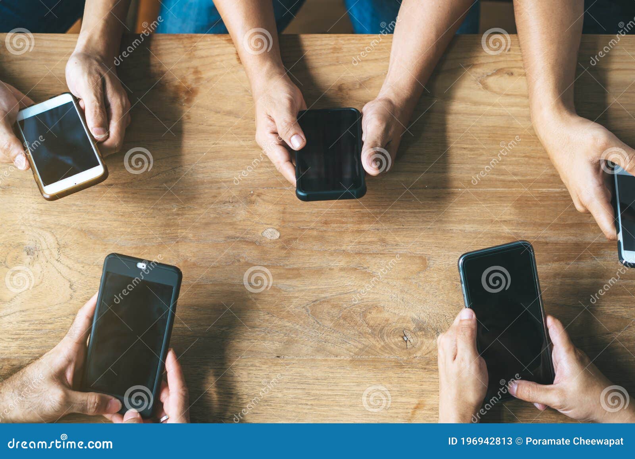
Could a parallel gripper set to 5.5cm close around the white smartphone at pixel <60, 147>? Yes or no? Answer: no
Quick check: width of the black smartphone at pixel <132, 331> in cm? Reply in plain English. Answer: From the image, the width of the black smartphone at pixel <132, 331> is estimated at 7.9cm.
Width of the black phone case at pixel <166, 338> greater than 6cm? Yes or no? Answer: yes
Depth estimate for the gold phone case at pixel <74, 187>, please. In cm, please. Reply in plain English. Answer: The range from the camera to the gold phone case at pixel <74, 187> is 58.5cm.
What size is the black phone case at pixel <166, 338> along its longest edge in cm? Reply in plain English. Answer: The maximum extent of the black phone case at pixel <166, 338> is roughly 15.9cm.
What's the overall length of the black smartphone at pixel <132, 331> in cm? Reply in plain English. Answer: The physical length of the black smartphone at pixel <132, 331> comes to roughly 15.9cm.
